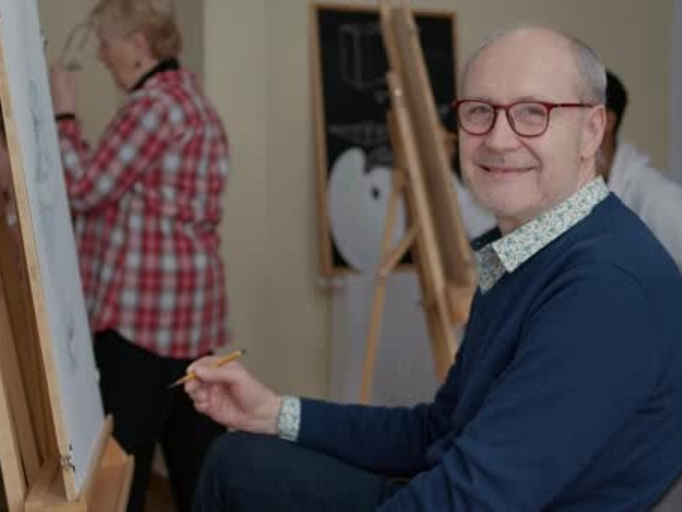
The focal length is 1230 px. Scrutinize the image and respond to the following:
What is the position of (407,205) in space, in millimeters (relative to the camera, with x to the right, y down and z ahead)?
(171, -128, 3147)

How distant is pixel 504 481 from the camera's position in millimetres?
1341

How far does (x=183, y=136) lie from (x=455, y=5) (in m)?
2.07

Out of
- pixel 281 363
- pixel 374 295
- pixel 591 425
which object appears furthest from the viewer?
pixel 281 363

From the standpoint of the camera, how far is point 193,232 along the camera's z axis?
279cm

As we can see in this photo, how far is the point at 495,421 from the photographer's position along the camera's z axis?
1354 millimetres

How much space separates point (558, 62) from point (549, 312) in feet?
1.03

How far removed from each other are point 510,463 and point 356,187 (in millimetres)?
2883

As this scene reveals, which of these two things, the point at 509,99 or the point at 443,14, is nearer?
the point at 509,99

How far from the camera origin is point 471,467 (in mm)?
1351

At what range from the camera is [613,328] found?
1.34m

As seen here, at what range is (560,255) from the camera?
144 centimetres

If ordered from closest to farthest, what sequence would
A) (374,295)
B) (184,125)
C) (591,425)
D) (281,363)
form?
1. (591,425)
2. (184,125)
3. (374,295)
4. (281,363)

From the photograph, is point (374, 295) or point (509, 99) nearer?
point (509, 99)

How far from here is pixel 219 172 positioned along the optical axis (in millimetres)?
2810

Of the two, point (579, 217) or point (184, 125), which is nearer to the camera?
point (579, 217)

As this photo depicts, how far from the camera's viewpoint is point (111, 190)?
2657mm

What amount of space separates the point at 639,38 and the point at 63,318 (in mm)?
3845

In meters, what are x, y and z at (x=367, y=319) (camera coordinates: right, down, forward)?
(0.08, 0.20, 3.83)

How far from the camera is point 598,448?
4.43ft

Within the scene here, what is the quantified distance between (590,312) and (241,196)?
2.64 m

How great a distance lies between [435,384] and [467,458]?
194 centimetres

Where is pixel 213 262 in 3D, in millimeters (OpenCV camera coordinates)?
(-297, 16, 2853)
